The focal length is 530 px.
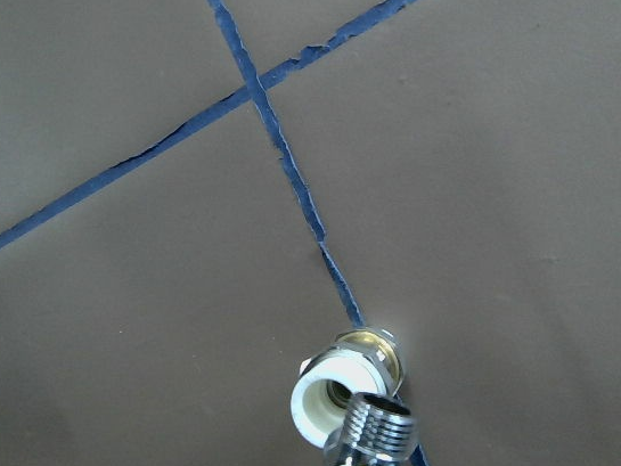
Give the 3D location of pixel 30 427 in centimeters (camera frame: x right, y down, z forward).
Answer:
(-20.2, 14.0, 37.9)

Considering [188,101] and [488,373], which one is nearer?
[488,373]

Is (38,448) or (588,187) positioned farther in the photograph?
(38,448)

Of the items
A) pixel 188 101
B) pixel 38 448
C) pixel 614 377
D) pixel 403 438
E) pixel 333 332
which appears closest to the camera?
pixel 403 438

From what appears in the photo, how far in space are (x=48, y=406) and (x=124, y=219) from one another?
14.7 centimetres

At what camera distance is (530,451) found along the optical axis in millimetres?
275

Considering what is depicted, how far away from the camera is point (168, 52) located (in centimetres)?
34.5

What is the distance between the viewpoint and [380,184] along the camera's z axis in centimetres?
30.1

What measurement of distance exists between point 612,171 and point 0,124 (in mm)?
404

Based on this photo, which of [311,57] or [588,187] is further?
[311,57]

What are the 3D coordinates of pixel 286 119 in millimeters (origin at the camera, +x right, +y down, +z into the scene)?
(-14, -69, 319)

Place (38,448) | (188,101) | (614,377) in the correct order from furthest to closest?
(38,448) → (188,101) → (614,377)

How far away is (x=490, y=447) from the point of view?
282mm

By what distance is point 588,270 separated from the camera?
267mm

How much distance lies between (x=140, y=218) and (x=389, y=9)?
203 millimetres

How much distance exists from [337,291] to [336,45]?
145 mm

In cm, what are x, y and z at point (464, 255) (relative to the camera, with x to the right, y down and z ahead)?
(8.4, 1.2, 28.7)

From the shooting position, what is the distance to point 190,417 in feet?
1.11

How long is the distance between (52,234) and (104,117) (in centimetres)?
9.1

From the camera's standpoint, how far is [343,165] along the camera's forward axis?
308mm

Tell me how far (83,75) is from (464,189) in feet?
0.88

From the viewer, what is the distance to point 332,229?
310mm

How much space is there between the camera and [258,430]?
324 millimetres
